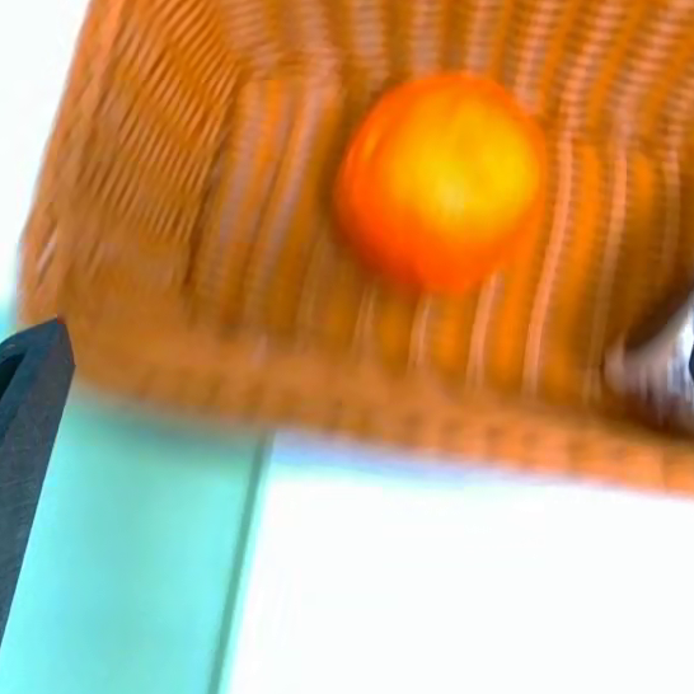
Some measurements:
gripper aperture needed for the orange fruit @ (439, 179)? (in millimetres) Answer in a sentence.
It measures about 78 mm.
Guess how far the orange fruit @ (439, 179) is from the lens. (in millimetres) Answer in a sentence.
Its depth is about 288 mm.
